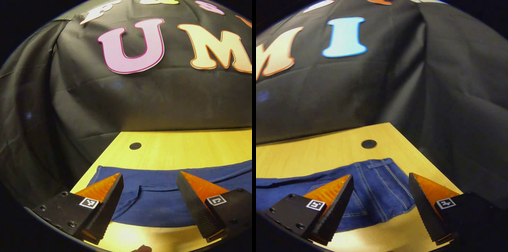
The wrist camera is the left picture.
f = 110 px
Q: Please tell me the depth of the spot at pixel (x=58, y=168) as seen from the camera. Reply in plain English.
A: The camera is 0.655 m from the spot at pixel (x=58, y=168).
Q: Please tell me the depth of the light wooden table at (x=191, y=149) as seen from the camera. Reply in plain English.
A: The camera is 0.392 m from the light wooden table at (x=191, y=149).
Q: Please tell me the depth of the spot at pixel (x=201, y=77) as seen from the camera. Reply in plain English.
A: The camera is 0.359 m from the spot at pixel (x=201, y=77).
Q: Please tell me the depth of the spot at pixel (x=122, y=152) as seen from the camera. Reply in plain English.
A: The camera is 0.514 m from the spot at pixel (x=122, y=152).
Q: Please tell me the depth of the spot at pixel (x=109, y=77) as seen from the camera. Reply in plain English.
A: The camera is 0.520 m from the spot at pixel (x=109, y=77).
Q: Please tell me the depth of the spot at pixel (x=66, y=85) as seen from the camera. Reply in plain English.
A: The camera is 0.620 m from the spot at pixel (x=66, y=85).
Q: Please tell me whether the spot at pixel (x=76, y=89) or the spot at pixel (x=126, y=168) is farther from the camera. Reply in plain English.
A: It would be the spot at pixel (x=76, y=89).
